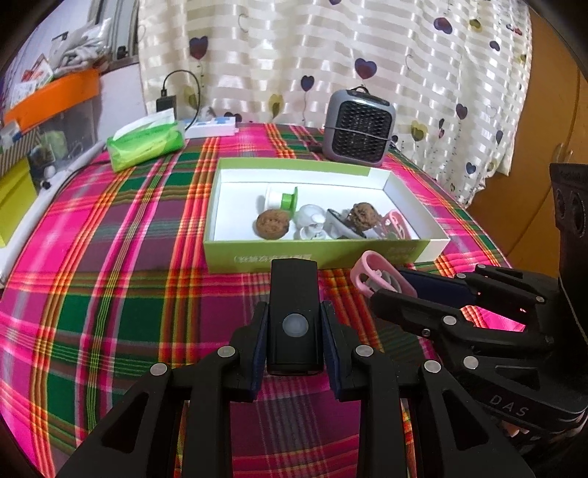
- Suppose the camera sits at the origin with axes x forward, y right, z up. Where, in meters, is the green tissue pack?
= (0.282, -0.242, 0.170)
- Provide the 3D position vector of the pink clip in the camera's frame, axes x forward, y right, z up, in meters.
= (0.127, 0.046, -0.012)
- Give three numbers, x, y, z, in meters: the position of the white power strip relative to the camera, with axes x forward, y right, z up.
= (0.386, -0.161, 0.245)
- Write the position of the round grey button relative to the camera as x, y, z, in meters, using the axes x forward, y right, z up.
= (0.109, 0.000, -0.033)
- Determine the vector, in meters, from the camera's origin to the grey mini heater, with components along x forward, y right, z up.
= (0.322, 0.106, 0.201)
